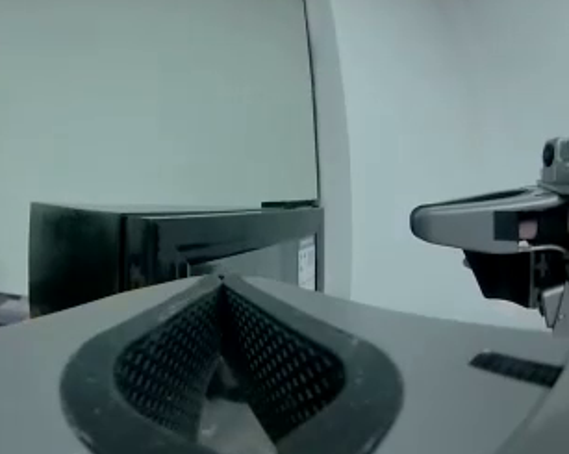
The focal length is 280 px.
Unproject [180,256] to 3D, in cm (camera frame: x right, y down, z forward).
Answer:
(-8.7, 2.9, 23.7)

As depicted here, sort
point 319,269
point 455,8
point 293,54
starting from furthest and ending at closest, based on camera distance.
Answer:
point 455,8 > point 293,54 > point 319,269

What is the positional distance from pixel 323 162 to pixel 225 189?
49.1 cm

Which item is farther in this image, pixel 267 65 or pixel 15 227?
pixel 267 65

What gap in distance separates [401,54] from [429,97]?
0.278 metres

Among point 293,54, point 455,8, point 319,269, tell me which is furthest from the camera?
point 455,8

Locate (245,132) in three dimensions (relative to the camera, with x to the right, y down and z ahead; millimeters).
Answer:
(-166, -416, 1191)

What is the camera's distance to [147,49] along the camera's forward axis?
0.947 meters

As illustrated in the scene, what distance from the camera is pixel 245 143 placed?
3.931 ft

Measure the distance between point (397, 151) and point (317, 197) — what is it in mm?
438

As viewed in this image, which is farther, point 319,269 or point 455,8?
point 455,8

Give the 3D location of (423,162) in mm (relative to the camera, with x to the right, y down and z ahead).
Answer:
(711, -290, 1381)

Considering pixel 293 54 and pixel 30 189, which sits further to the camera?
pixel 293 54

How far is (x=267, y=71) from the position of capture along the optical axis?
1.201m

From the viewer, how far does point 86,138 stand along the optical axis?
0.908m

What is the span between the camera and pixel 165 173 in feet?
3.510

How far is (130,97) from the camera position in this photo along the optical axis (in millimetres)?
956

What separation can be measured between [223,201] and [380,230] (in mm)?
701

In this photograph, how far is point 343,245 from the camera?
1282 mm

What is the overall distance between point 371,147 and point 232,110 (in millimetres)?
649

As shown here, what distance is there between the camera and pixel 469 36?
1.429 metres

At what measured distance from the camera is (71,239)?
28.5cm

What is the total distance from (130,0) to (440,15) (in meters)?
1.925
